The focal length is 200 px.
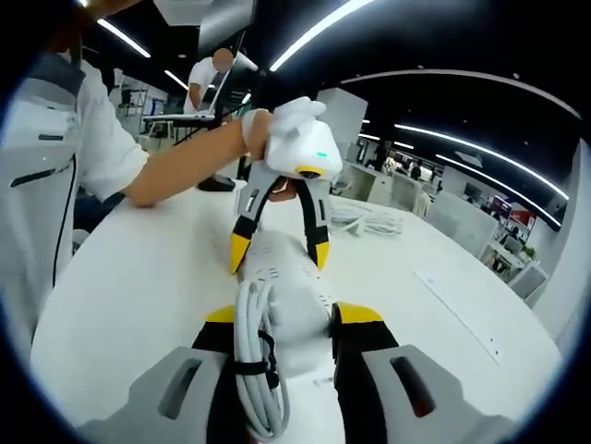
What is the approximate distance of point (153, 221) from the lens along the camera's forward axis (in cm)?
26.8

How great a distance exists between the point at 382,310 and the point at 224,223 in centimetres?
29.0

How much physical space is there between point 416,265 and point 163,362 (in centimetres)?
46.4

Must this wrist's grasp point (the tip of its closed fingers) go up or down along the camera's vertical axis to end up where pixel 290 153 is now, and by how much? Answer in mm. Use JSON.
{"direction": "up", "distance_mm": 119}

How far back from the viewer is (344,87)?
3896 mm

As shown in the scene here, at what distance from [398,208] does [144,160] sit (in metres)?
2.041

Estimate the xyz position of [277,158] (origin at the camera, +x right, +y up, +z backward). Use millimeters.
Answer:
(-17, 62, -186)

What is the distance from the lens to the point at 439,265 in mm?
405

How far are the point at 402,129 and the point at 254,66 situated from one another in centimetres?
439.9

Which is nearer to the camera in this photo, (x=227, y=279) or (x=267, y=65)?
(x=227, y=279)

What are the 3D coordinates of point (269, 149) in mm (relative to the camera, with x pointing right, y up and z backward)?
(-27, 75, -192)

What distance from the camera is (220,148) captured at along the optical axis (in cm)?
26.2

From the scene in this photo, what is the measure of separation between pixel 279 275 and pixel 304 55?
4363 millimetres

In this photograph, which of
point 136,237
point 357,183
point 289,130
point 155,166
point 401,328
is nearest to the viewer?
point 289,130

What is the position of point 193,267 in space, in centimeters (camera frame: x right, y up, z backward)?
(-12.5, -5.7, -21.2)

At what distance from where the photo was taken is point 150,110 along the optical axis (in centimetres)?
338.3

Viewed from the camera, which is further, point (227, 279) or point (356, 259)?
point (356, 259)

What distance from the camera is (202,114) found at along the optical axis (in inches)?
22.38

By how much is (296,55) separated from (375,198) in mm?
3325

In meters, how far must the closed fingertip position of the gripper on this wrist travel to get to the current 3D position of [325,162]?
0.122

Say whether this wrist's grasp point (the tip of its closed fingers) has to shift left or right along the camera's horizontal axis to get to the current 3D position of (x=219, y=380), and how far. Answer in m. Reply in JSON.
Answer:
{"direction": "left", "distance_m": 0.037}

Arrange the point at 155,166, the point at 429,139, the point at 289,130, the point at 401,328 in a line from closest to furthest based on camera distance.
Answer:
the point at 289,130 < the point at 401,328 < the point at 155,166 < the point at 429,139

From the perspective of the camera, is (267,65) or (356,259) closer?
(356,259)

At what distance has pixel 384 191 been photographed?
2687 mm

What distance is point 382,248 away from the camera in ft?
1.350

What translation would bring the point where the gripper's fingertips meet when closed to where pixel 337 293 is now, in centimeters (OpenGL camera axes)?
(4.5, -4.0, -11.4)

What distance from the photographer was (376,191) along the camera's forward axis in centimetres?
283.8
